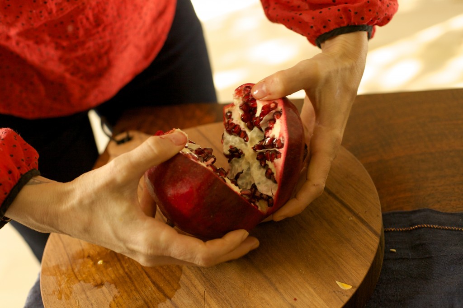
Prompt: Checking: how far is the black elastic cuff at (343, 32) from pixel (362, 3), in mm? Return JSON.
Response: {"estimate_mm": 30}

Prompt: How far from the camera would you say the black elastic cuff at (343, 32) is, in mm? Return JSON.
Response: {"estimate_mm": 542}

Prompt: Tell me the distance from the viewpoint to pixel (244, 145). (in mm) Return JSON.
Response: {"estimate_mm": 532}

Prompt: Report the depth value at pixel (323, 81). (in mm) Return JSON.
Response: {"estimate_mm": 513}

